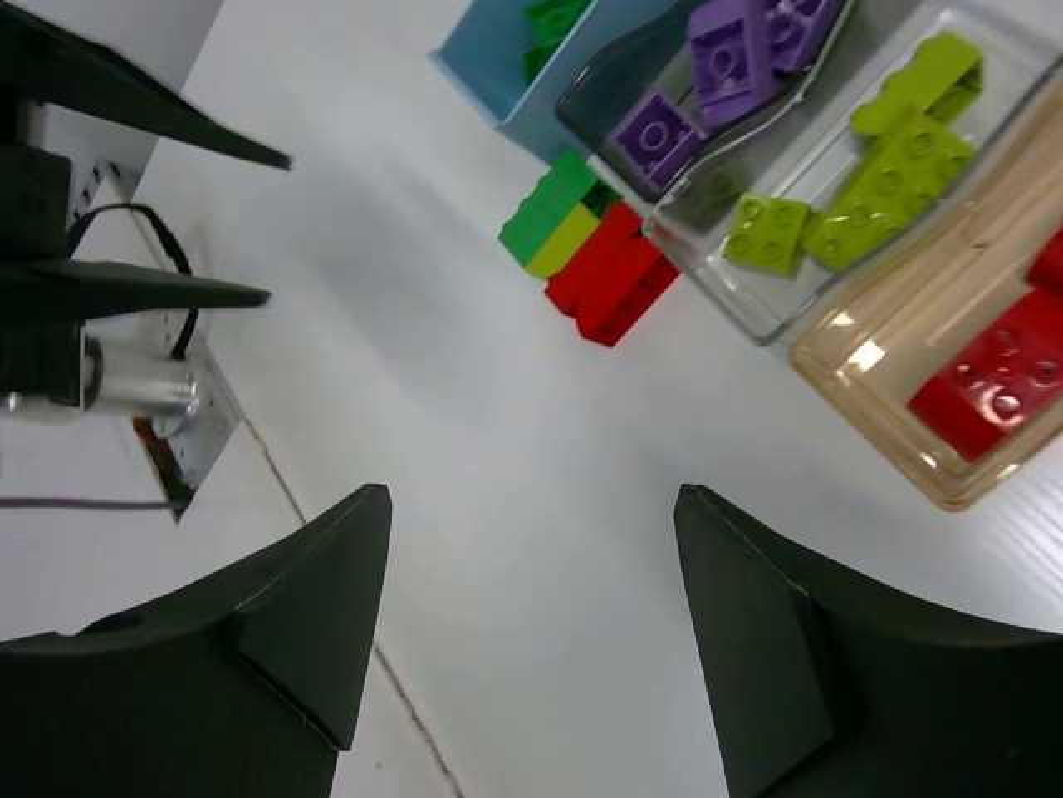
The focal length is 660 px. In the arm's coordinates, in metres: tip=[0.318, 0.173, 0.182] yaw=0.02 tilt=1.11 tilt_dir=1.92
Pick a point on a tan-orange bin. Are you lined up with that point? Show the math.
Tan-orange bin: pixel (864, 356)
Going straight down, the gripper lands at: (758, 501)
Error right in the picture ~ 0.051 m
Error up in the picture ~ 0.063 m
Picture right, in the arm's axes = (cos(yaw), sin(yaw)) = (cos(0.02), sin(0.02)) = (1.000, 0.020)
Picture up, in the arm's axes = (-sin(yaw), cos(yaw)) = (-0.020, 1.000)
Move = error right * picture right + error up * picture up = 0.051 * (1.000, 0.020) + 0.063 * (-0.020, 1.000) = (0.050, 0.064) m
Target = tip + move = (0.318, 0.173) + (0.050, 0.064) = (0.368, 0.237) m
Length of the move = sqrt(0.050**2 + 0.064**2) = 0.081 m
Lined up (within 0.02 m)? 0.081 >= 0.02, so no
